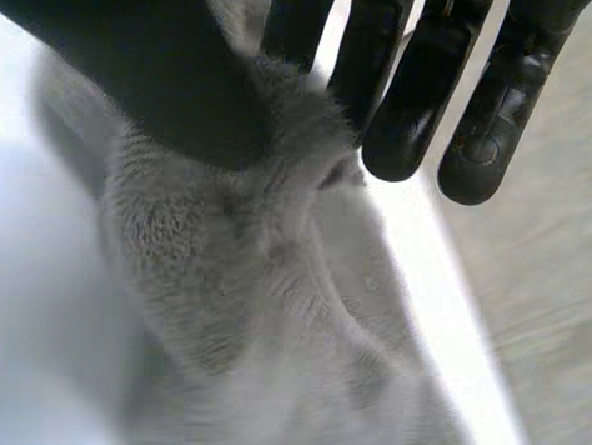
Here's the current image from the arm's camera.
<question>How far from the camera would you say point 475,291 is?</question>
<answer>approximately 25.9 in</answer>
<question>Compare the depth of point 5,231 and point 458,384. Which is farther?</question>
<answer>point 458,384</answer>
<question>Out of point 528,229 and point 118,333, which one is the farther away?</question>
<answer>point 528,229</answer>
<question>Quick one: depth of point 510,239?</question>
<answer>approximately 25.6 in</answer>
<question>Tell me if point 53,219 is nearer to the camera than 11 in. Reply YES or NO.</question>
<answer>YES</answer>
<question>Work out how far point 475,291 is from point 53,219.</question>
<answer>approximately 22.9 in</answer>
